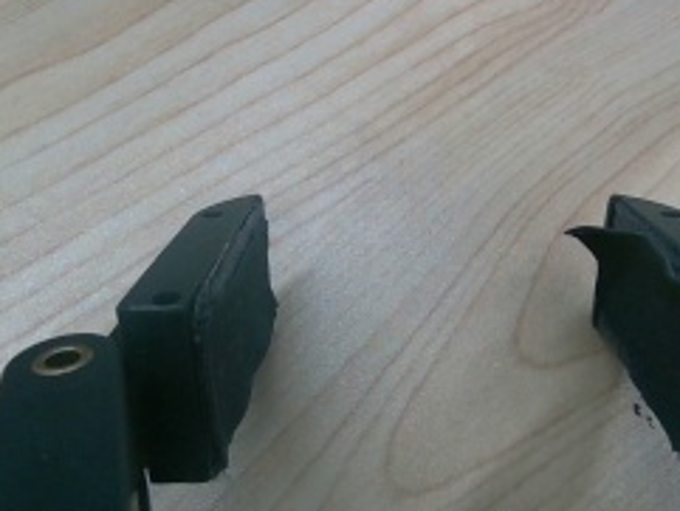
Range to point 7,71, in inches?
5.6 inches.

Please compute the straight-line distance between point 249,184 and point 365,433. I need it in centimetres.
5.4 centimetres.

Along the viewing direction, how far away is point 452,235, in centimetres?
11.7 centimetres.

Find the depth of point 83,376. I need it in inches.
2.7 inches.

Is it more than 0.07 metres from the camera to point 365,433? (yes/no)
Yes.

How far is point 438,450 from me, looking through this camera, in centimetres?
10.0 centimetres.

